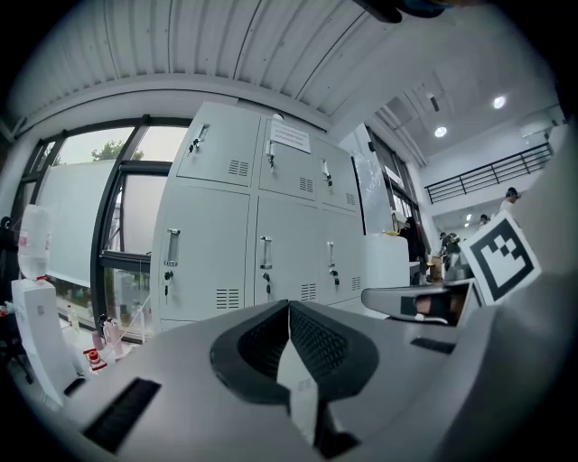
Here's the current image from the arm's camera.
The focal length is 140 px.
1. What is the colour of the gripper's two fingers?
The gripper's fingers are black.
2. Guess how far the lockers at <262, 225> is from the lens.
46.7 cm
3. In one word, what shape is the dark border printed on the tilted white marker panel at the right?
Square
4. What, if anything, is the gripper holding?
Nothing visible
